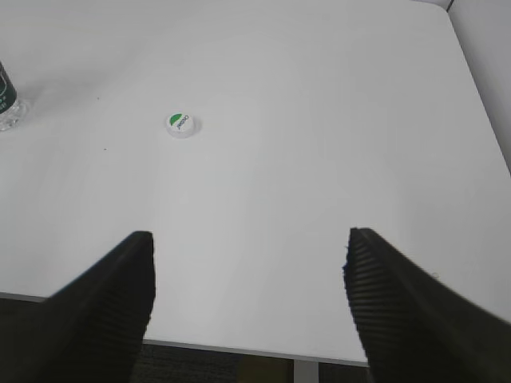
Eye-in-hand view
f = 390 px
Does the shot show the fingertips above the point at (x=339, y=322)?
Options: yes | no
yes
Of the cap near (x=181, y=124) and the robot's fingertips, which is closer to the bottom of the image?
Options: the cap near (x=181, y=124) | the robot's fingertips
the robot's fingertips
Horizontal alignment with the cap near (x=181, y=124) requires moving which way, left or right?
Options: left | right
left
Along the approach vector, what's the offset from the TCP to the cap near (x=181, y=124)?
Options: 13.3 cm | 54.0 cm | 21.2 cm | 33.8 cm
33.8 cm
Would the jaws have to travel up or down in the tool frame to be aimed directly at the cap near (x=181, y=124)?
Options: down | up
down
